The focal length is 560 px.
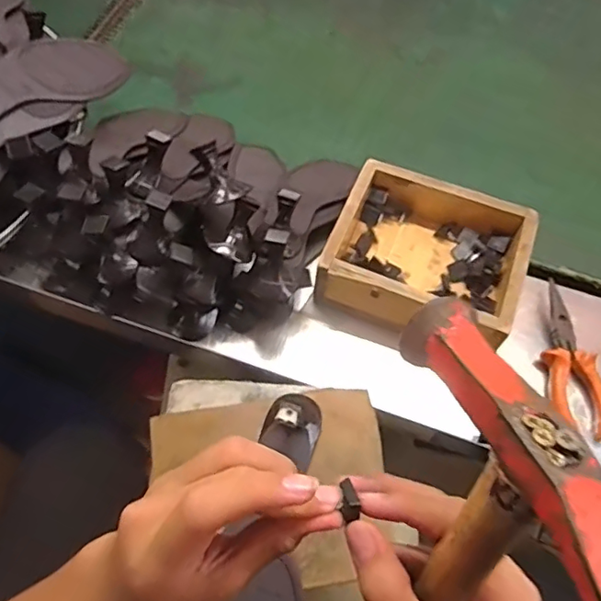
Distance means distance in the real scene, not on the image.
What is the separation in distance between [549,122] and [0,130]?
25.37 inches

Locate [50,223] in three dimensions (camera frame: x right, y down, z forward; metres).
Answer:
(-0.228, -0.070, 0.507)

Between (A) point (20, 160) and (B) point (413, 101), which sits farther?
(B) point (413, 101)

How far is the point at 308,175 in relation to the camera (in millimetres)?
645

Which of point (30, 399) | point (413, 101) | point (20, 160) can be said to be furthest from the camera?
point (30, 399)

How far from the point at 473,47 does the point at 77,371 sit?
107.2 cm

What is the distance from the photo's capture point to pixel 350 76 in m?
0.76

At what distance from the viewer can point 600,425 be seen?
1.641ft

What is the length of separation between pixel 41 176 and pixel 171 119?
186 millimetres

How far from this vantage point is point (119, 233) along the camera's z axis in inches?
19.40

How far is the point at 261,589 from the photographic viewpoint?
0.41m

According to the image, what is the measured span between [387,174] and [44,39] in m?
0.37

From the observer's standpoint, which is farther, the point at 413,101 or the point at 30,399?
the point at 30,399

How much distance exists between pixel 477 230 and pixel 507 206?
0.122ft

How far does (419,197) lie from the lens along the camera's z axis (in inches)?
22.93

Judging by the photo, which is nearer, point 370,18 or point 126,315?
point 126,315

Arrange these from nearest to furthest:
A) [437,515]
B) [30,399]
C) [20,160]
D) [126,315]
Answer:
[437,515] → [20,160] → [126,315] → [30,399]

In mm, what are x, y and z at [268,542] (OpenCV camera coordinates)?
(-14, 110, 249)

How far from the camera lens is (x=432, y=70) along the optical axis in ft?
2.52

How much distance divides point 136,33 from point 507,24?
0.53 meters

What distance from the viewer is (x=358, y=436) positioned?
46.6 centimetres

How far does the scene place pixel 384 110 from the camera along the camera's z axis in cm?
74.6

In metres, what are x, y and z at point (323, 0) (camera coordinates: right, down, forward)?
(0.033, -0.443, 0.841)
